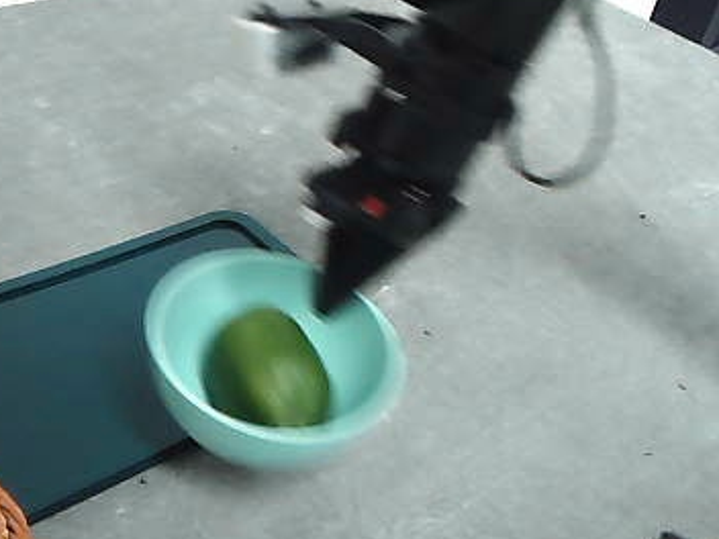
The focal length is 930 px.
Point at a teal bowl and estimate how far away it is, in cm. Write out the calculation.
Pixel: (211, 288)
Opposite edges: (152, 292), (372, 426)
Size in the image = sqrt((372 - 152)^2 + (426 - 292)^2) = 258 px
Physical size: about 13.2 cm
Distance from the camera = focal length * physical size / size in the image = 930 * 13.2 / 258 = 47.6 cm
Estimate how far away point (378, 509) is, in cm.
48.5
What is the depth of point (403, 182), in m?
0.442
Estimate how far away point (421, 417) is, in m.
0.540
